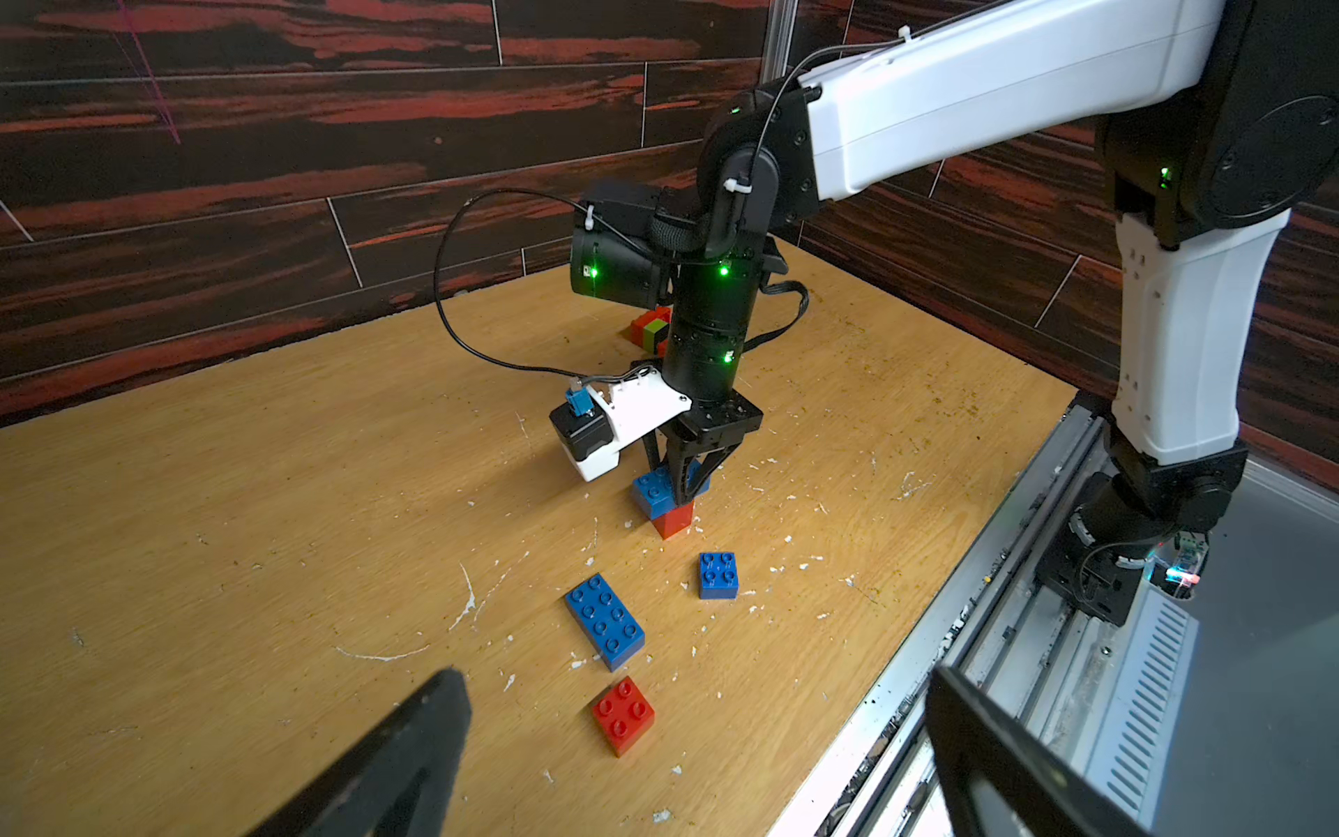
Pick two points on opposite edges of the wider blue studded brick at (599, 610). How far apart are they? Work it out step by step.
Actual span ≈ 6.6 cm
Opposite edges: (581, 584), (631, 656)
Span in pixels = √((631 - 581)² + (656 - 584)²) = 88 px
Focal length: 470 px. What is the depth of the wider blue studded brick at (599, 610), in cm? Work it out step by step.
Distance from the camera = focal length × actual span / span in pixels = 470 × 6.6 / 88 = 35.2 cm
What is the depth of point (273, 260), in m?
0.527
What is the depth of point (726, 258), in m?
0.293
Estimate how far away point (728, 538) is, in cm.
44.6
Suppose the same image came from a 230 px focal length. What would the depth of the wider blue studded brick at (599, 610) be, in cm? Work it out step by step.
Distance from the camera = focal length × actual span / span in pixels = 230 × 6.6 / 88 = 17.2 cm
